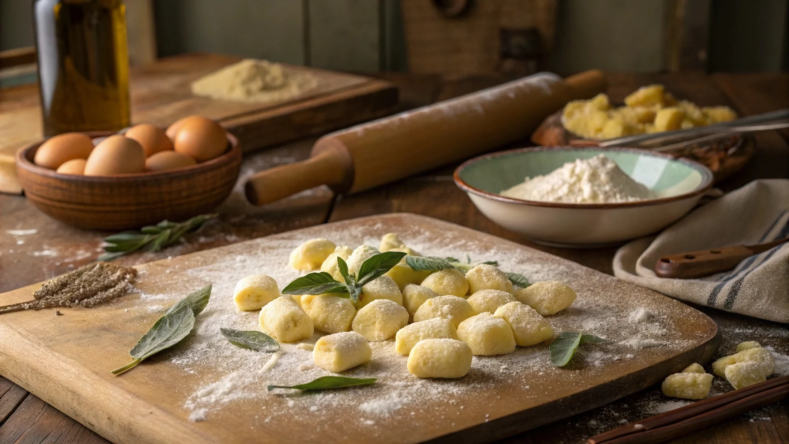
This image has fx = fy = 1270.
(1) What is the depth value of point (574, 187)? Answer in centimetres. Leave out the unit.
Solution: 103
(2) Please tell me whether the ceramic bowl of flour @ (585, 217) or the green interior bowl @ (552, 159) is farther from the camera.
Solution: green interior bowl
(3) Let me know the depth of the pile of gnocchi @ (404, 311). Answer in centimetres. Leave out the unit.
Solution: 85
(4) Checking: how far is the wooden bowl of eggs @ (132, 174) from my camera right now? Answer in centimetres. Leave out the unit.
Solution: 103
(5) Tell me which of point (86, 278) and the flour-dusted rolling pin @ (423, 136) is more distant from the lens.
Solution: flour-dusted rolling pin @ (423, 136)
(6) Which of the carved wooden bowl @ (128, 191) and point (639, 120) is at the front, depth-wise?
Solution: carved wooden bowl @ (128, 191)
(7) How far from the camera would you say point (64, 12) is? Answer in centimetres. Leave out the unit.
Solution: 115
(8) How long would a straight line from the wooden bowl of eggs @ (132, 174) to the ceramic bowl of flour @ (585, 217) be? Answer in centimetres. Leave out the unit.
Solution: 37
